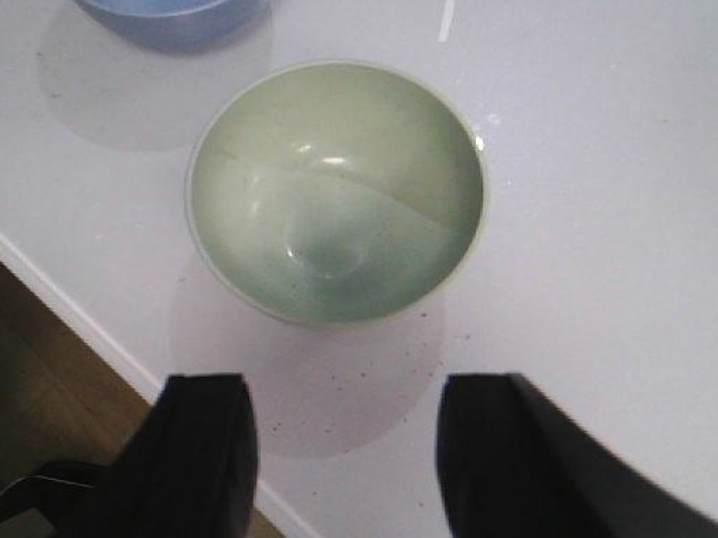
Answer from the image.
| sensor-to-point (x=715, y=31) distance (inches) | 16.7 |
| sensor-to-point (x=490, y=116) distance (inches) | 15.6 |
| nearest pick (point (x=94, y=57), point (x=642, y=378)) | point (x=642, y=378) |
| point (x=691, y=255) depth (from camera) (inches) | 14.5 |
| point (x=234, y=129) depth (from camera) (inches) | 12.6 |
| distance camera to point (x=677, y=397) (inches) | 13.4 |
